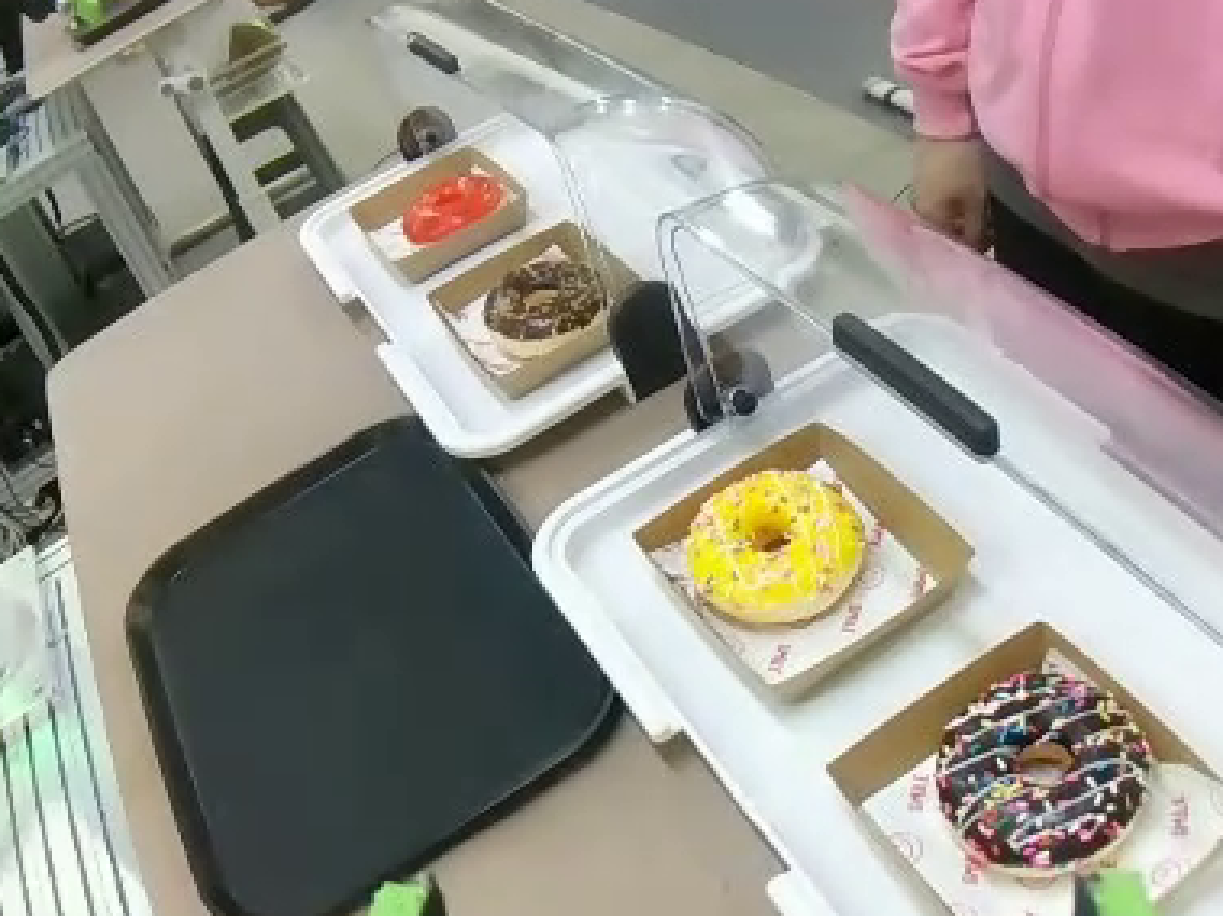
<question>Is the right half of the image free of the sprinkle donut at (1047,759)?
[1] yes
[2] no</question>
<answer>[2]</answer>
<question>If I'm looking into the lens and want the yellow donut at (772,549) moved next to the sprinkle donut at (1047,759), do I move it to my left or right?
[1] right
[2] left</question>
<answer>[2]</answer>
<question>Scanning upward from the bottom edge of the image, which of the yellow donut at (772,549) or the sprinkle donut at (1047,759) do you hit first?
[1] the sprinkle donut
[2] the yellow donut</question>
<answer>[1]</answer>
